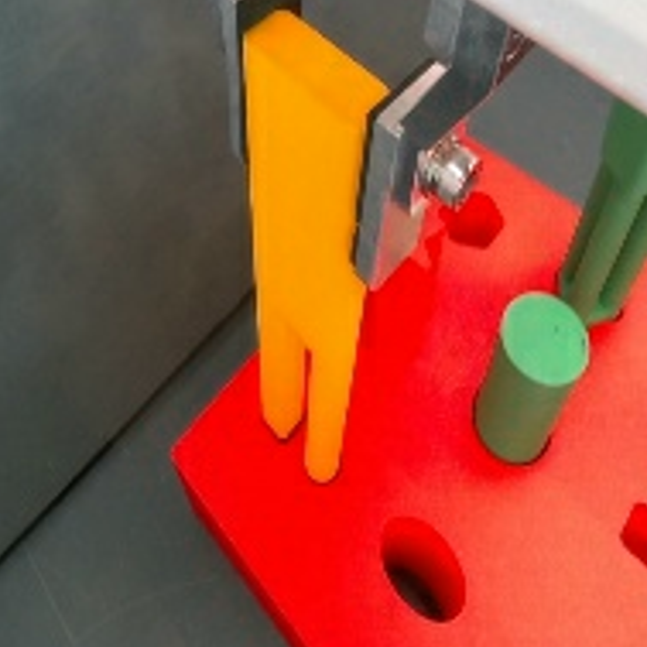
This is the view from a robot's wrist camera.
The camera is separated from the surface at (131, 231) by 0.301 m.
The camera is separated from the board at (371, 525) by 0.233 m.
The distance of the surface at (635, 525) from the board at (371, 525) is about 0.115 m.
Measured from the camera, the surface at (90, 439) is 0.294 m away.
